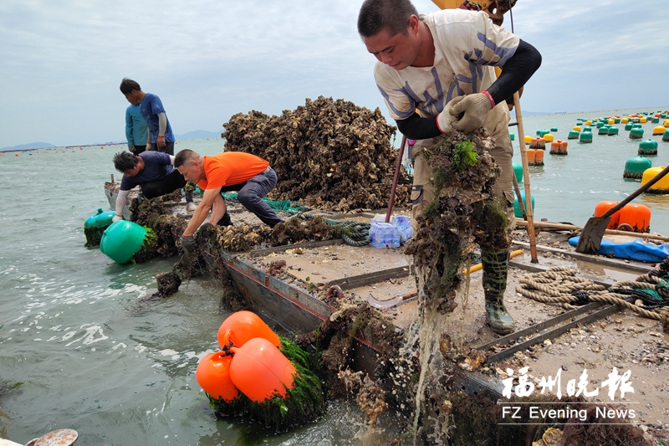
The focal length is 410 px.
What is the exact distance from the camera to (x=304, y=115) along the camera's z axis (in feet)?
30.0

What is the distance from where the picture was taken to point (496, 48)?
2371 millimetres

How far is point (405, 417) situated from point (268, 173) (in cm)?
437

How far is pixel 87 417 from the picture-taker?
3.33 metres

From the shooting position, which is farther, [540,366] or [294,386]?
[294,386]

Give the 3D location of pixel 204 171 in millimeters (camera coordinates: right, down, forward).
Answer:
(-1827, -728, 5777)

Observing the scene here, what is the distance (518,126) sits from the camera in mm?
4117

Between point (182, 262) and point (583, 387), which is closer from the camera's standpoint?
point (583, 387)

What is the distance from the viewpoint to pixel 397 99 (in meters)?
2.68

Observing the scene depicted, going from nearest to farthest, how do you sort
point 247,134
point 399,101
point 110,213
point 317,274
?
1. point 399,101
2. point 317,274
3. point 110,213
4. point 247,134

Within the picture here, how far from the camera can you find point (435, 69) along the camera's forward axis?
8.25ft

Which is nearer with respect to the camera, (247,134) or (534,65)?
(534,65)

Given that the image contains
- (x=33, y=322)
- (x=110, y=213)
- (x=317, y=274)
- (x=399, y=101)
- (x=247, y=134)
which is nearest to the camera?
(x=399, y=101)

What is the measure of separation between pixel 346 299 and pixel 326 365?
536mm

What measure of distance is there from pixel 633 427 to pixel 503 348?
2.73ft

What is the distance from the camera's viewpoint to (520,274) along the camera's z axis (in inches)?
160

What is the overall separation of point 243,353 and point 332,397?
87cm

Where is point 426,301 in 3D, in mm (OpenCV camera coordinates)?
(544, 467, 2443)

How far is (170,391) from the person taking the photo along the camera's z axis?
360cm

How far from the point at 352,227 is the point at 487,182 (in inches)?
131

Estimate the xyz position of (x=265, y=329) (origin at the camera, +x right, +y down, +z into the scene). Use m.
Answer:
(-0.55, 0.85, 3.29)

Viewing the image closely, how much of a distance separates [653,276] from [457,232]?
89.4 inches

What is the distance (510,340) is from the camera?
262cm
